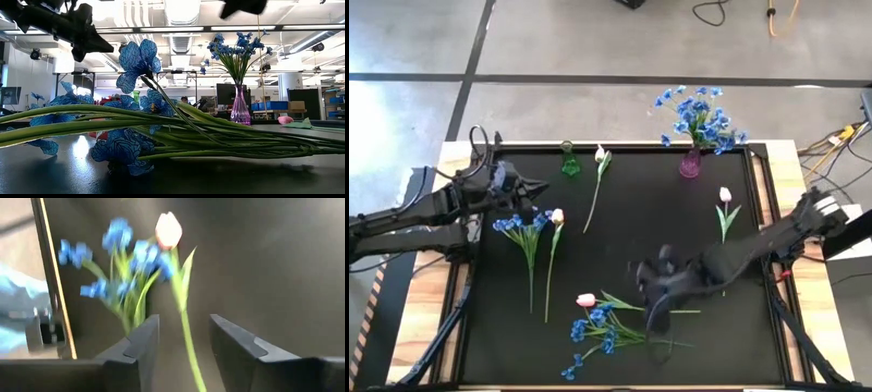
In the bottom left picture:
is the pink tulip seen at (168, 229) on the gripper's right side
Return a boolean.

false

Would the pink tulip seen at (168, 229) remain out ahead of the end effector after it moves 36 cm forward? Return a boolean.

false

